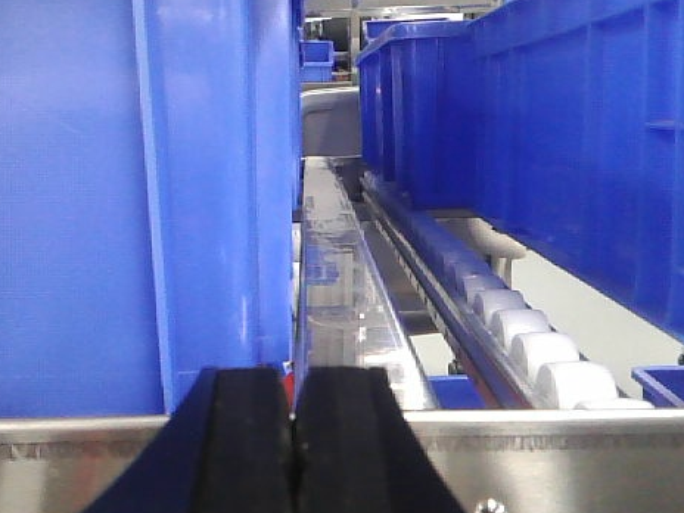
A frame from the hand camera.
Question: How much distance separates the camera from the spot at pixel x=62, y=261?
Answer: Approx. 0.217 m

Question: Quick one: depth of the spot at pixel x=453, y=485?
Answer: Approx. 0.227 m

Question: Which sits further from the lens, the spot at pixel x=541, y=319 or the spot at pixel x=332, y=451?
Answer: The spot at pixel x=541, y=319

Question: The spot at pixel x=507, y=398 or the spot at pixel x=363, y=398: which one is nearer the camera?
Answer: The spot at pixel x=363, y=398

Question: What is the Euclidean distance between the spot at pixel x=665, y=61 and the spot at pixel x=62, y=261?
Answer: Approx. 0.246 m

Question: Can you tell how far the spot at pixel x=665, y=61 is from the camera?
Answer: Approx. 0.304 m

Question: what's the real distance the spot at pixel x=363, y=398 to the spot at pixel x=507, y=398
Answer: Approx. 0.253 m

